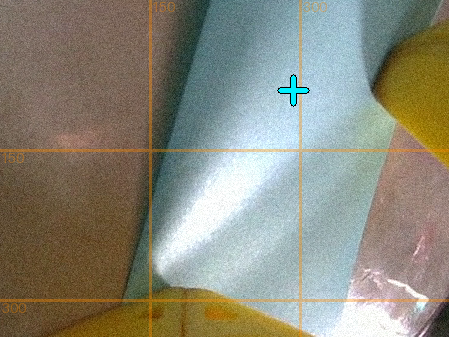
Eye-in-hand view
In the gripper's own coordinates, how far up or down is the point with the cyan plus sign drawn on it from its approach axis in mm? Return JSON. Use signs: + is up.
{"up_mm": 39}
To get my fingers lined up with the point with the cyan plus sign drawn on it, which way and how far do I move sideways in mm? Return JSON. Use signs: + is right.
{"right_mm": 23}
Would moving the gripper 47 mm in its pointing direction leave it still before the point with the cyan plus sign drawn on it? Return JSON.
{"answer": false}
